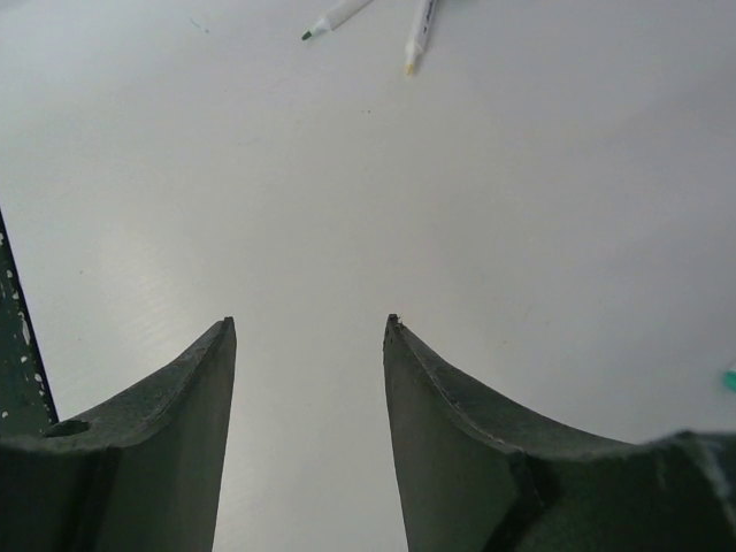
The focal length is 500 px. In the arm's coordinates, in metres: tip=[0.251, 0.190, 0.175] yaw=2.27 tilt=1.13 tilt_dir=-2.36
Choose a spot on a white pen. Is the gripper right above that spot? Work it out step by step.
White pen: pixel (334, 22)
Where the gripper would land: (354, 363)
Gap right in the image ≈ -0.010 m
Gap up in the image ≈ 0.240 m
Image right, in the arm's axes = (cos(yaw), sin(yaw)) = (cos(2.27), sin(2.27)) = (-0.644, 0.765)
Image up, in the arm's axes = (-sin(yaw), cos(yaw)) = (-0.765, -0.644)
Move = gap right · image right + gap up · image up = -0.010 · (-0.644, 0.765) + 0.240 · (-0.765, -0.644) = (-0.177, -0.162) m
New position = tip + move = (0.251, 0.190) + (-0.177, -0.162) = (0.074, 0.028) m
Distance to move = √((-0.177)² + (-0.162)²) = 0.240 m
Lined up (within 0.02 m)? 0.240 ≥ 0.02, so no
